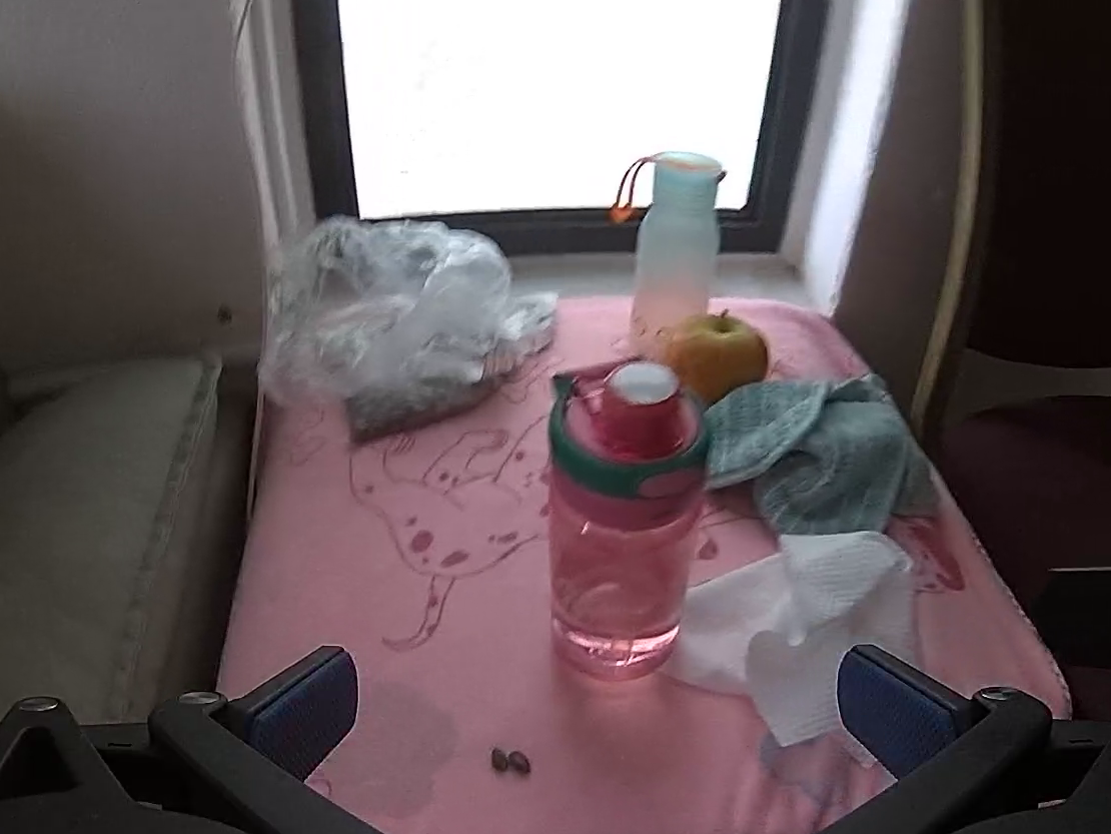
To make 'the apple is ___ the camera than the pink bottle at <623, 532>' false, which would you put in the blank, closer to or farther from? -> closer to
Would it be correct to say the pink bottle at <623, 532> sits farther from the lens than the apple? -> no
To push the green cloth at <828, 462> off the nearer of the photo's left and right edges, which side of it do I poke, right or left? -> left
